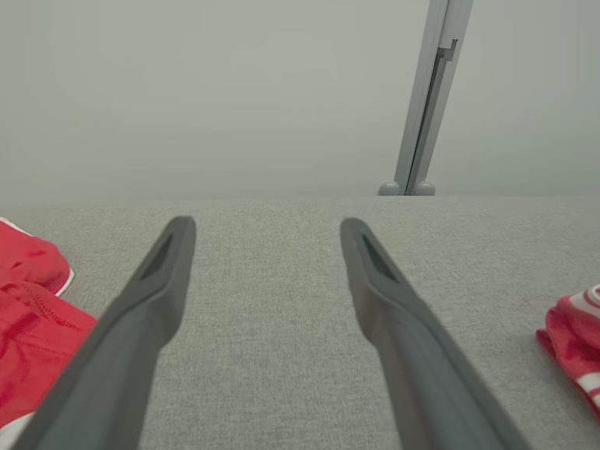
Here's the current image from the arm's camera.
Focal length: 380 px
Question: What's the range from the camera to point (250, 252)?
Answer: around 33.2 cm

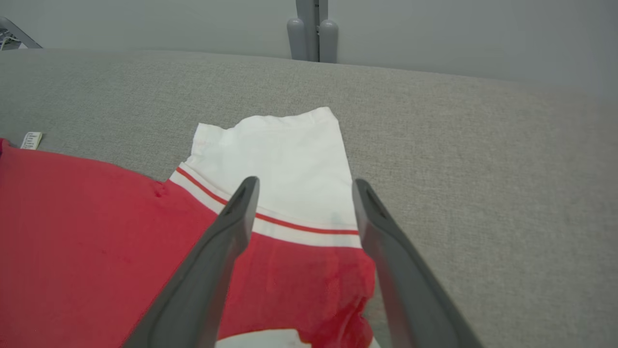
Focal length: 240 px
Question: What's the range from the camera to point (478, 141)?
Answer: around 20.1 cm

